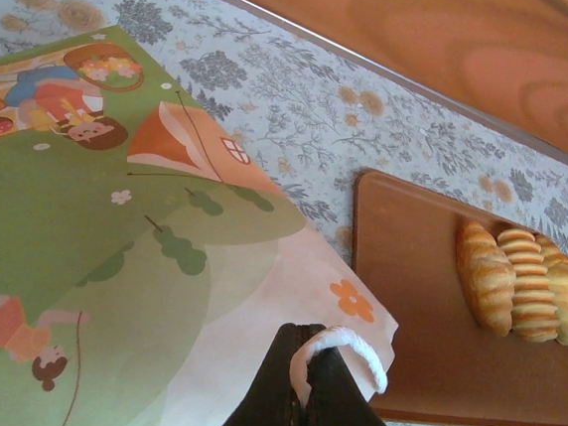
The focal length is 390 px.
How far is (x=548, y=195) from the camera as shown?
0.653 meters

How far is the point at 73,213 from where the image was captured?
222 mm

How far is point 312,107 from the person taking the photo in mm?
476

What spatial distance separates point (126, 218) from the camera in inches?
8.89

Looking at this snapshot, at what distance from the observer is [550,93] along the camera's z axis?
0.634 m

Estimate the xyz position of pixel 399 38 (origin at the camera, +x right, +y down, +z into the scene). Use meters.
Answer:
(0.169, -0.255, 0.556)

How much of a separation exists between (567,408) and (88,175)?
0.604m

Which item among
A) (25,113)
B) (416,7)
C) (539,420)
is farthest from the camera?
(416,7)

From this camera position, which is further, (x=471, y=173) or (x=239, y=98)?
(x=471, y=173)

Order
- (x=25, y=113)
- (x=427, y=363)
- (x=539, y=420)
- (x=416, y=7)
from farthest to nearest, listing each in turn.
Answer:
(x=416, y=7)
(x=539, y=420)
(x=427, y=363)
(x=25, y=113)

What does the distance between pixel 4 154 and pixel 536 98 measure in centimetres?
74.8

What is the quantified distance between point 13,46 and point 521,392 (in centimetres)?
64.9

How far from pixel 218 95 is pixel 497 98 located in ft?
1.640

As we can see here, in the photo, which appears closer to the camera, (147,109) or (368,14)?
(147,109)

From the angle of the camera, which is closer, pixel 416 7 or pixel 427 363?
pixel 427 363

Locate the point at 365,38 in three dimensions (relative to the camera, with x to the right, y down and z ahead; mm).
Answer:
(120, -256, 559)

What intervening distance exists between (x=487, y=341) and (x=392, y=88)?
1.192ft

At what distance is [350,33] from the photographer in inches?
21.74

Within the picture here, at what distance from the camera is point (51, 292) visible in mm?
198

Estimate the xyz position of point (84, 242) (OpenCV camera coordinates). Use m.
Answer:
(-0.109, 0.016, 0.215)

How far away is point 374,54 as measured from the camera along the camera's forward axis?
58.2cm

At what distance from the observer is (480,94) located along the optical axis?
2.116ft

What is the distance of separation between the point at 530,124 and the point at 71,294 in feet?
2.584
